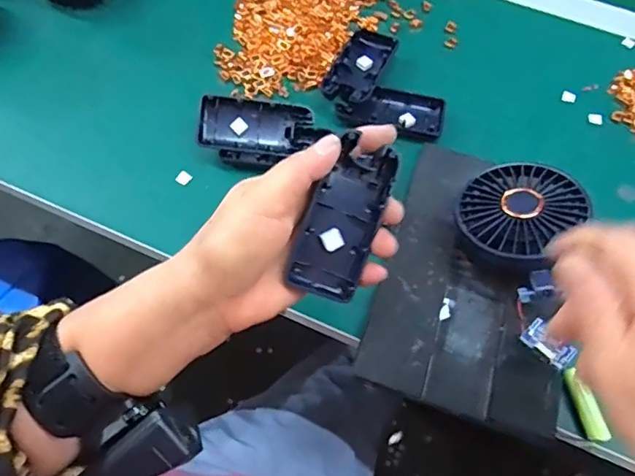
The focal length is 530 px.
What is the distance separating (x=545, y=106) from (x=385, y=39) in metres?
0.161

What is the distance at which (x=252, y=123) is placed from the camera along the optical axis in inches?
17.58

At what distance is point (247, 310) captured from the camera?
11.25 inches

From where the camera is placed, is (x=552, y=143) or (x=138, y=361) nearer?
(x=138, y=361)

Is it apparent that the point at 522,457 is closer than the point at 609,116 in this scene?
No

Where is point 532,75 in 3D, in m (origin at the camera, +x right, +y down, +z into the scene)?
(0.204, -0.154, 0.502)

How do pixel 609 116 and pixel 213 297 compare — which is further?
pixel 609 116

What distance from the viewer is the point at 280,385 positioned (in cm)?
64.2

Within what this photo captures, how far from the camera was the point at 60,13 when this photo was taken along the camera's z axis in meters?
0.533

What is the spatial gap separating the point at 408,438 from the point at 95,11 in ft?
2.993

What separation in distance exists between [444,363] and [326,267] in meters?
0.118

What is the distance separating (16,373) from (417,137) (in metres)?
0.342

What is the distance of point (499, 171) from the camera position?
388mm

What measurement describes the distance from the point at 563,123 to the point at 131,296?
1.330 ft

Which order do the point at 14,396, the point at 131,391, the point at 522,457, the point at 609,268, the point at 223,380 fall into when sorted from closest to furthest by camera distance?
the point at 609,268, the point at 14,396, the point at 131,391, the point at 522,457, the point at 223,380

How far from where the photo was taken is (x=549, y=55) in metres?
0.509

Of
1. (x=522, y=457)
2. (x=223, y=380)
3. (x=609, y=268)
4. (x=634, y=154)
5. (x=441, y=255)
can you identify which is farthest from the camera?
(x=223, y=380)

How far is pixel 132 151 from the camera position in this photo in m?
0.507

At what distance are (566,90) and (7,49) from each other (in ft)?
1.752

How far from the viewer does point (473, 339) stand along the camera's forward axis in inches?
14.67

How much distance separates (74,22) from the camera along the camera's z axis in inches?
20.85

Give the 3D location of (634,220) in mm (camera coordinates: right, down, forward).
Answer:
(265, -14, 442)

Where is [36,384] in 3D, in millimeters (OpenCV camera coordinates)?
(-141, 73, 265)
